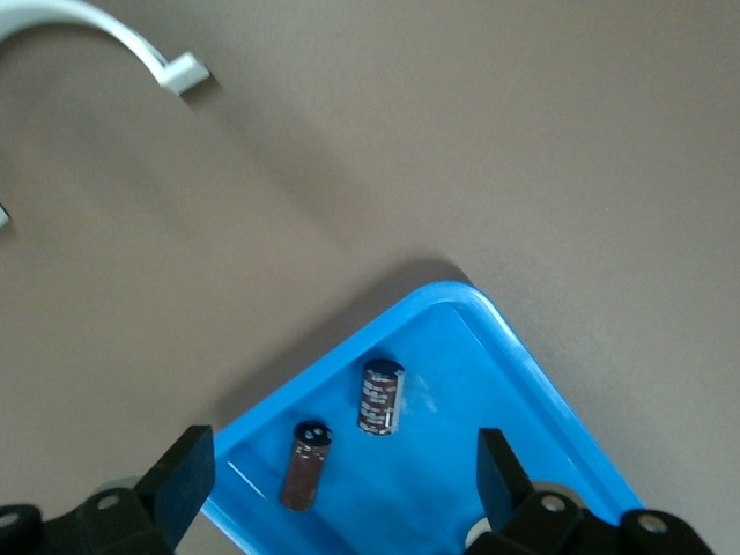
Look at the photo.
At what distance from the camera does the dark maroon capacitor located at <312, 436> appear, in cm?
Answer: 32.4cm, roughly.
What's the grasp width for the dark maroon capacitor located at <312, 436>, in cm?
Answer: Probably around 2.3cm.
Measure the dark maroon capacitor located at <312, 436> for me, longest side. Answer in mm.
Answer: It comes to about 64mm.
